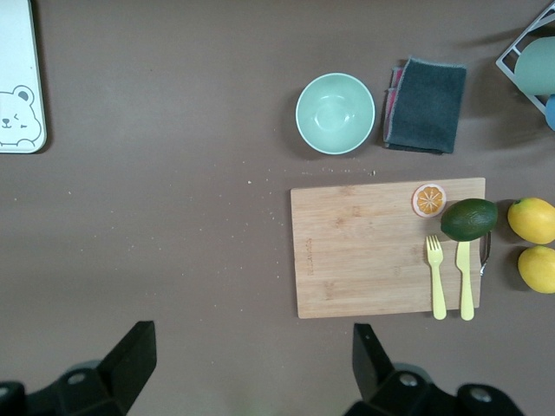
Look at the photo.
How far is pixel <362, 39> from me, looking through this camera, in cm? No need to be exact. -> Approximately 54 cm
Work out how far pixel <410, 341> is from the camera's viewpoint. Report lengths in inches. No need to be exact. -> Approximately 25 in
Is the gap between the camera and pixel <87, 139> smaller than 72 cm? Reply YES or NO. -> YES
